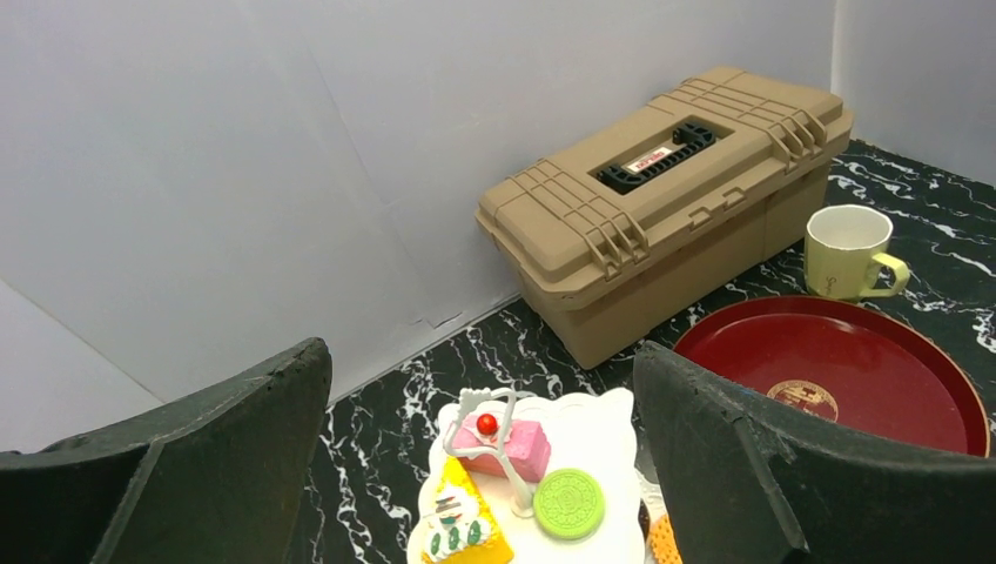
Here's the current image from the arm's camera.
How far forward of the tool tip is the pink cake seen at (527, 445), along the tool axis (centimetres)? 4.7 centimetres.
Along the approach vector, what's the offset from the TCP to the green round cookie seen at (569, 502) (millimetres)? 15 millimetres.
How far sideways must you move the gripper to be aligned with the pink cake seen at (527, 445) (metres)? 0.027 metres to the right.
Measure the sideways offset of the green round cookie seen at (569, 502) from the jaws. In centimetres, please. 5.2 centimetres to the right.
